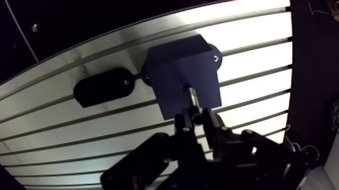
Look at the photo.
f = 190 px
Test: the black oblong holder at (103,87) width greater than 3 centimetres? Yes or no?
yes

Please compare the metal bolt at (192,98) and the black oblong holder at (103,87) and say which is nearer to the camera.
the metal bolt

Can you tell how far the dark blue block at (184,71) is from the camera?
around 20.7 centimetres

